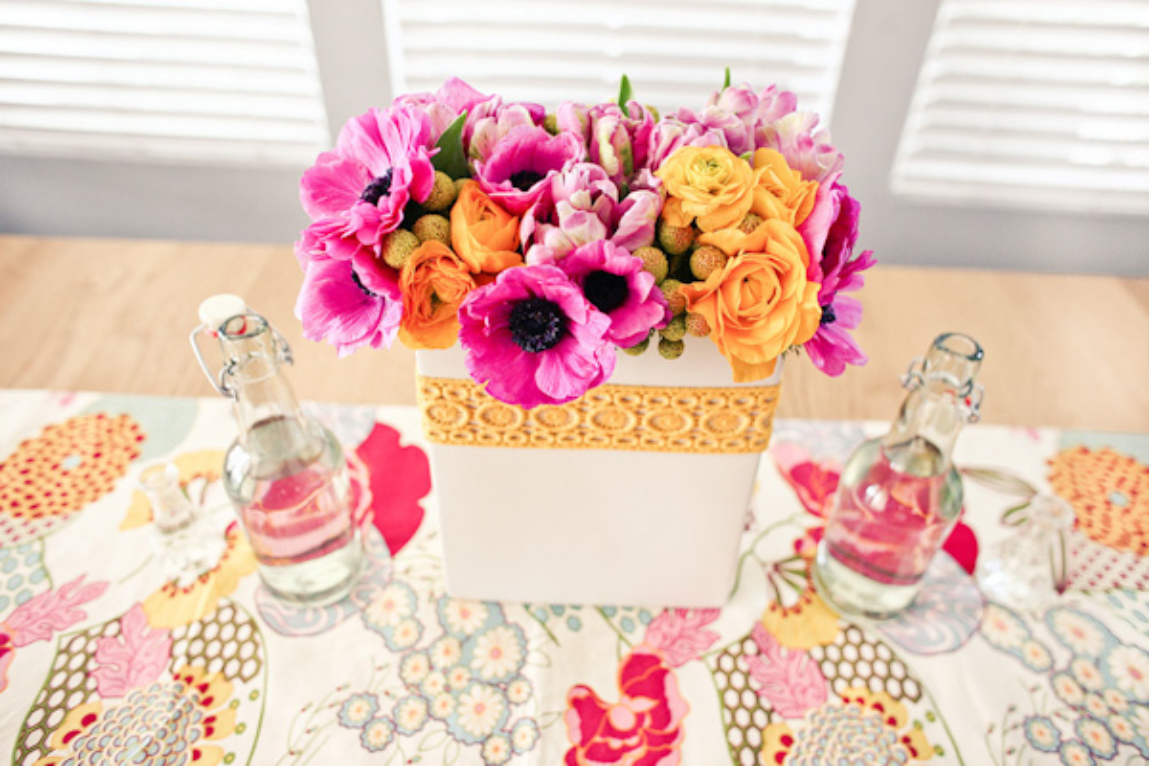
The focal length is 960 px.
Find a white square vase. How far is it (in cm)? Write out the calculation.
Position in the image: (596, 493)
Edge pixels: (439, 504), (753, 481)
Span in pixels = sqrt((753 - 439)^2 + (504 - 481)^2) = 315 px
True span: about 16.3 cm
Depth = focal length * true span / span in pixels = 960 * 16.3 / 315 = 49.7 cm
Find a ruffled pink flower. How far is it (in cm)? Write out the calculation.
Position in the image: (837, 284)
Edge pixels: (835, 376), (839, 184)
Span in pixels = sqrt((839 - 835)^2 + (376 - 184)^2) = 192 px
True span: about 8.4 cm
Depth = focal length * true span / span in pixels = 960 * 8.4 / 192 = 42.0 cm
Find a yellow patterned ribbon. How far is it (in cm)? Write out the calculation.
Position in the image: (602, 418)
Edge pixels: (422, 410), (770, 422)
Span in pixels = sqrt((770 - 422)^2 + (422 - 410)^2) = 348 px
True span: about 16.6 cm
Depth = focal length * true span / span in pixels = 960 * 16.6 / 348 = 45.8 cm
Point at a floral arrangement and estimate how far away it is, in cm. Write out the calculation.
Position in the image: (583, 234)
Edge pixels: (307, 234), (870, 257)
Span in pixels = sqrt((870 - 307)^2 + (257 - 234)^2) = 563 px
True span: about 23.4 cm
Depth = focal length * true span / span in pixels = 960 * 23.4 / 563 = 39.9 cm
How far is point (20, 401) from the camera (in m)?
0.66
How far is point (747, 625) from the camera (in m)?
0.53
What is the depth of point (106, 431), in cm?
63.9
